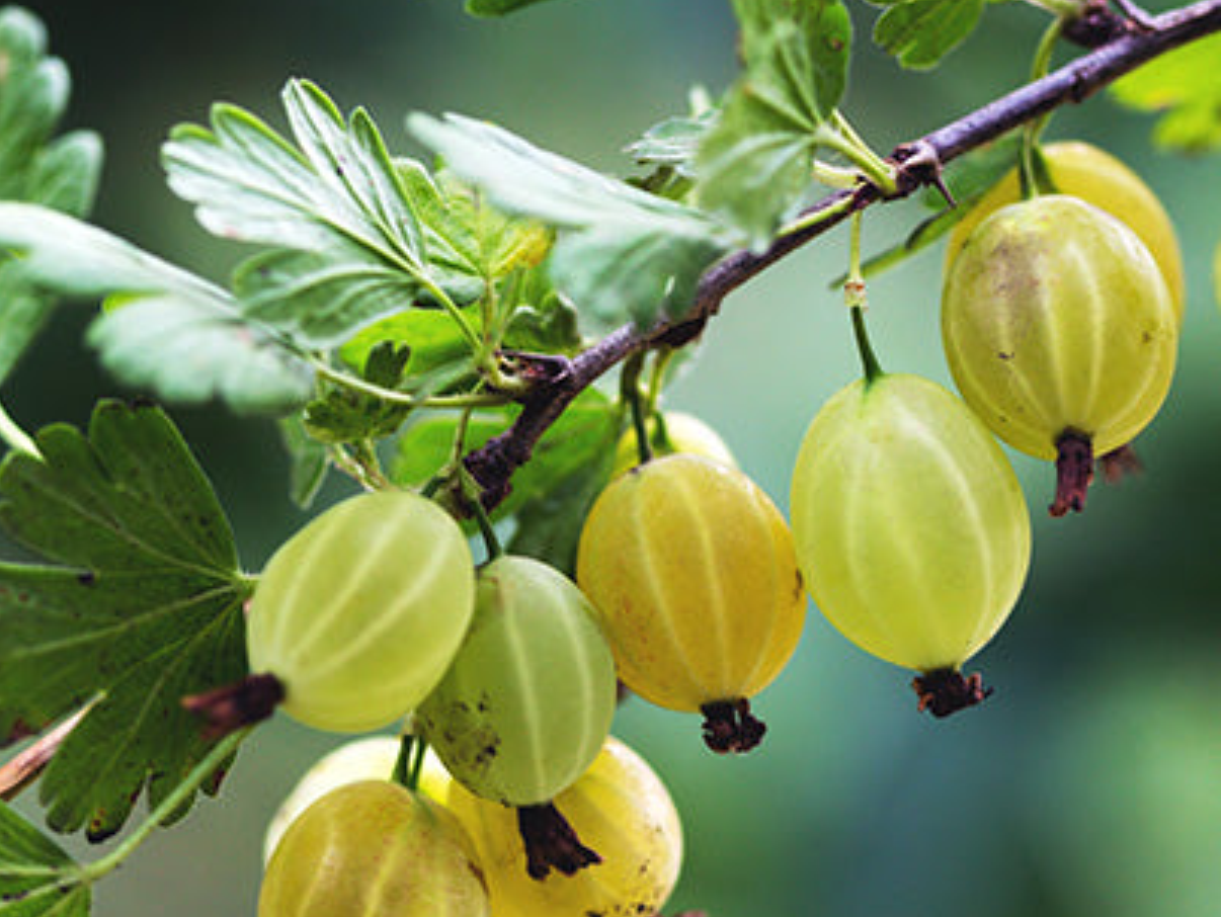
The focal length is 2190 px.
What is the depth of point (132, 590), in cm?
15.6
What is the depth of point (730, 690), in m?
0.164
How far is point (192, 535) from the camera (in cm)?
15.6
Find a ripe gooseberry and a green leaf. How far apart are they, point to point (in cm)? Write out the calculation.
Ripe gooseberry: at (909, 529), depth: about 15.4 cm
Green leaf: at (101, 611), depth: about 15.5 cm
Gap across the image: about 5.7 cm
Depth gap = 15.5 - 15.4 = 0.1 cm
Straight-line distance = sqrt(gap across the image^2 + depth gap^2) = sqrt(5.7^2 + 0.1^2) = 5.7 cm
